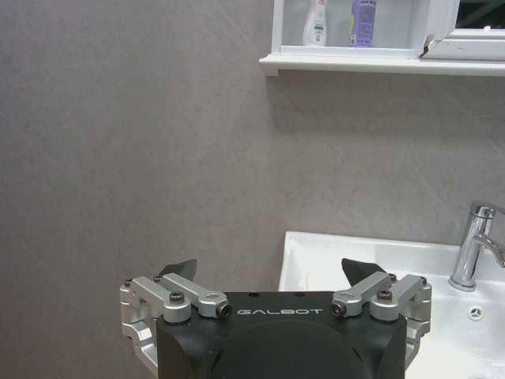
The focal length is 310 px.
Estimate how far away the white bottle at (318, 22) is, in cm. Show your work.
Actual span ~ 3.9 cm
Edge pixels: (306, 22), (326, 23)
Apparent span = sqrt((326 - 306)**2 + (23 - 22)**2) = 20 px
Depth = focal length * actual span / apparent span = 310 * 3.9 / 20 = 60.5 cm
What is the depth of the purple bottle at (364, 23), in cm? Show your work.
Actual span ~ 4.0 cm
Edge pixels: (352, 22), (373, 24)
Apparent span = sqrt((373 - 352)**2 + (24 - 22)**2) = 21 px
Depth = focal length * actual span / apparent span = 310 * 4.0 / 21 = 59.0 cm
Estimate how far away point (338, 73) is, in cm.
67.5
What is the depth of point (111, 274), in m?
0.867
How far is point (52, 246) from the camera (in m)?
0.871
